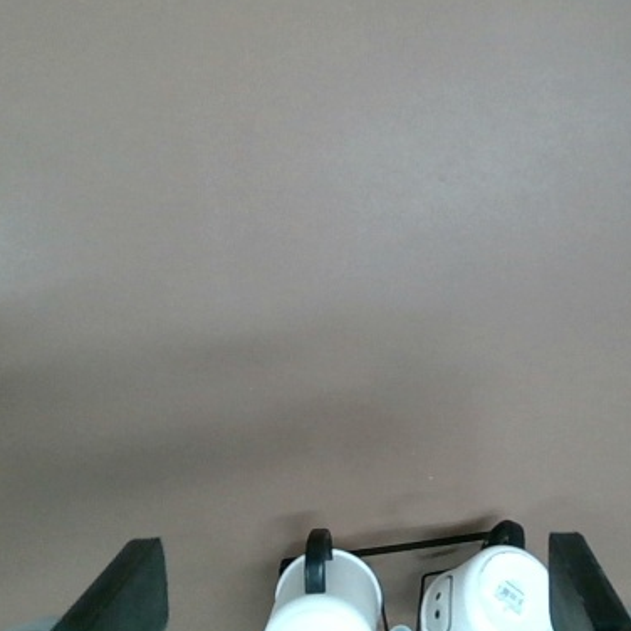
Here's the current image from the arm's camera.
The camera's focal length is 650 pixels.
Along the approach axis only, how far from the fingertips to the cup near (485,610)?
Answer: 30.0 centimeters
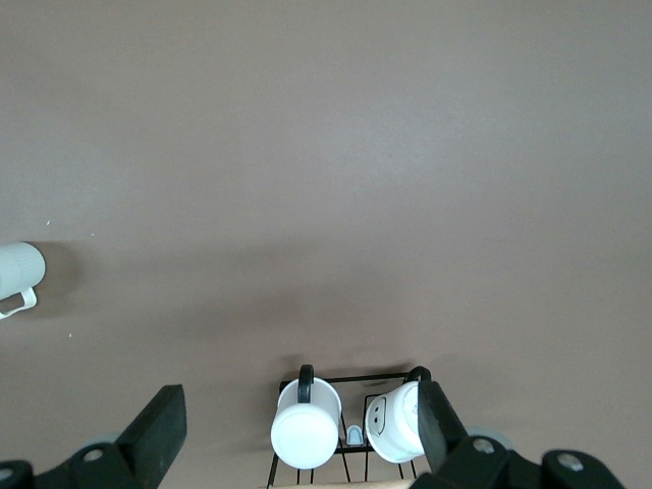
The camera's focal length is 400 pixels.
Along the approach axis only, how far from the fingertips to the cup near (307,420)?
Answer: 30.8 centimeters
